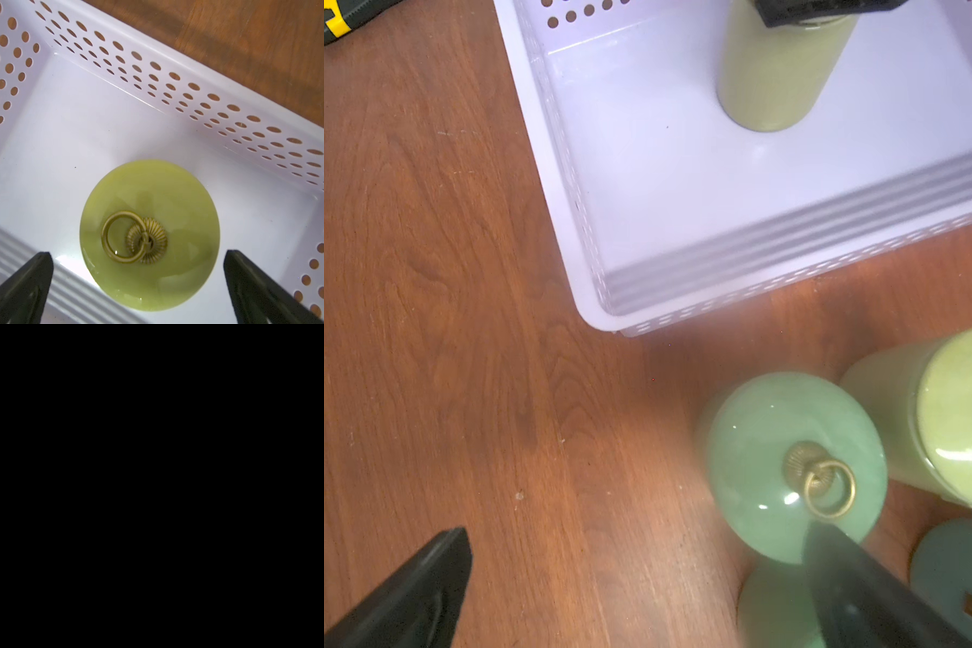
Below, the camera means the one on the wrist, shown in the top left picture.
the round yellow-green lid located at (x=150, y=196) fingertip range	3.3 centimetres
